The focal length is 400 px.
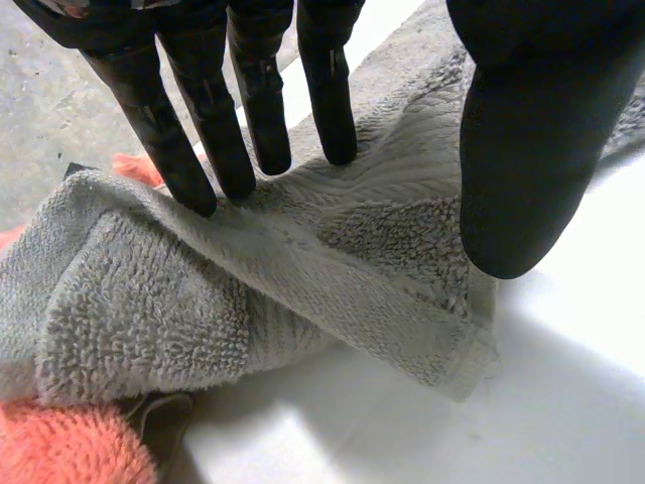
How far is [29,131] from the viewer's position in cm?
48.8

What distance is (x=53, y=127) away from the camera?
499 mm

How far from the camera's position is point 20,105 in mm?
477

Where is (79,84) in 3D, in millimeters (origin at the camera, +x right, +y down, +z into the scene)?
(-312, -206, 501)

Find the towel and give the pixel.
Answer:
(303, 273)

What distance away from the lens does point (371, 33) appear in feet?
1.453

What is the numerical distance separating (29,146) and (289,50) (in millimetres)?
388

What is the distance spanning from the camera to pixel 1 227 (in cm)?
49.8

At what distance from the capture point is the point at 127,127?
54.1 centimetres

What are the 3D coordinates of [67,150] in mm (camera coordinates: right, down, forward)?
(-335, -124, 512)

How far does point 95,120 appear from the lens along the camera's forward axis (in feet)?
1.704

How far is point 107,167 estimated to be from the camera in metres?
0.539
